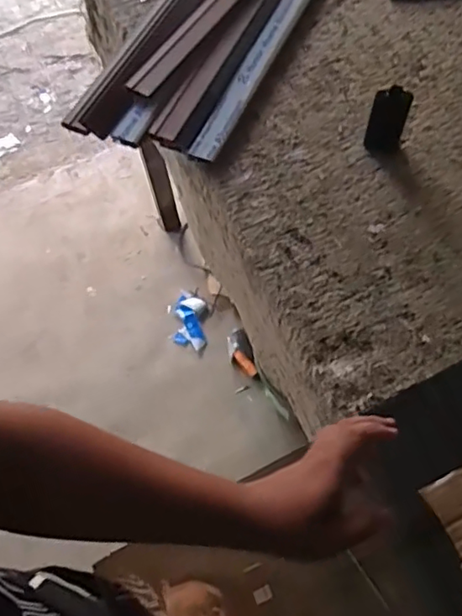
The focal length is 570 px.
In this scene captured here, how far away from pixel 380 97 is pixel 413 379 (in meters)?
0.34

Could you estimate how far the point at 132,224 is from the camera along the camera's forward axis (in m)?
1.70

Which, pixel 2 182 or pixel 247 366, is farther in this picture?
pixel 2 182

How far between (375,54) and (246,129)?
0.24 meters

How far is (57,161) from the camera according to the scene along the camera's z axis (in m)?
1.90

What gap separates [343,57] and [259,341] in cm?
43.8

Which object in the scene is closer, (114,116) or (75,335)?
(114,116)

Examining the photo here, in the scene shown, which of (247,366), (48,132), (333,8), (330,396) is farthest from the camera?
(48,132)

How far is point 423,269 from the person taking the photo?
65.5 cm

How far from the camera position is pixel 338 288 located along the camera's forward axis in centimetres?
65.0

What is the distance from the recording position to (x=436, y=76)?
0.78 m

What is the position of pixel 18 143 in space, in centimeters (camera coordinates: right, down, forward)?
(-75.3, -58.5, 201.9)

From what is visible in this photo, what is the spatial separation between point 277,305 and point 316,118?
288 millimetres

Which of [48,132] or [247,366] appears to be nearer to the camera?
[247,366]

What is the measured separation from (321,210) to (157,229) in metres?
1.05

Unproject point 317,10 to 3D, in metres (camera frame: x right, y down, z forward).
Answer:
(0.134, -0.459, 0.847)

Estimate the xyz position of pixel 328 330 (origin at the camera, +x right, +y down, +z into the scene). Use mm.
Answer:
(109, 25, 629)

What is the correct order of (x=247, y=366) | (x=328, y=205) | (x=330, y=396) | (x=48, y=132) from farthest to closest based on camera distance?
(x=48, y=132) → (x=247, y=366) → (x=328, y=205) → (x=330, y=396)

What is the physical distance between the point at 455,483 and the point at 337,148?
43.7cm

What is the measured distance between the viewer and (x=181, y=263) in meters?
1.64

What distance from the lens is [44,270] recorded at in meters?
1.64

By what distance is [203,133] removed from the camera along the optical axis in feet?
2.40

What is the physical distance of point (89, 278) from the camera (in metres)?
1.63
